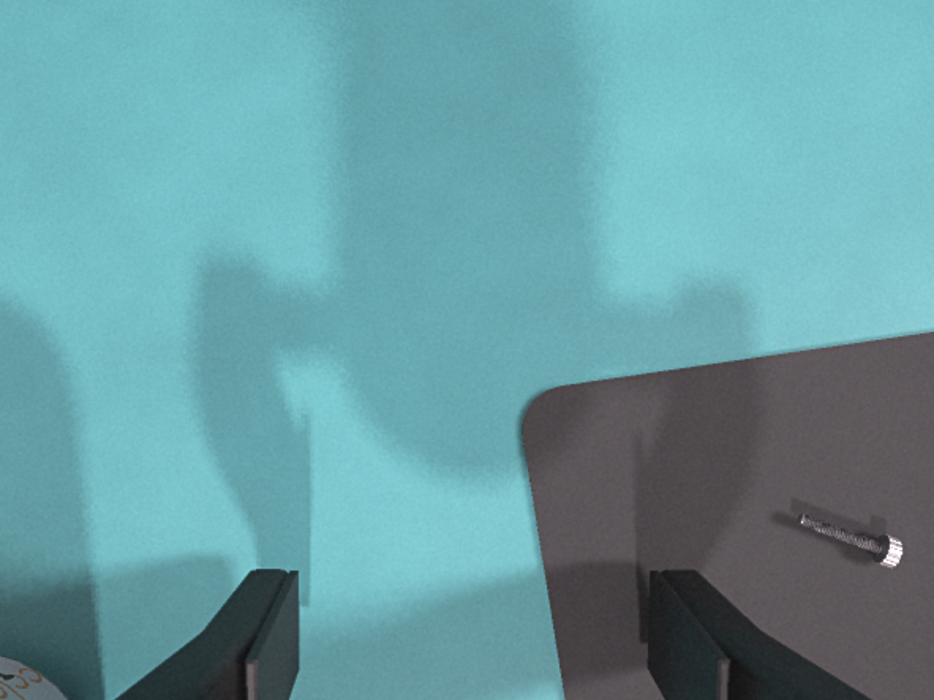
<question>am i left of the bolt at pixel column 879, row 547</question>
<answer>Yes</answer>
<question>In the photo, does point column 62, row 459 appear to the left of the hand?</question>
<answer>Yes</answer>
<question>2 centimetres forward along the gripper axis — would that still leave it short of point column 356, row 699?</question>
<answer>No</answer>
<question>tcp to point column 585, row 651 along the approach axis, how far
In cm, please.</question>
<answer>Around 0.6 centimetres forward.</answer>
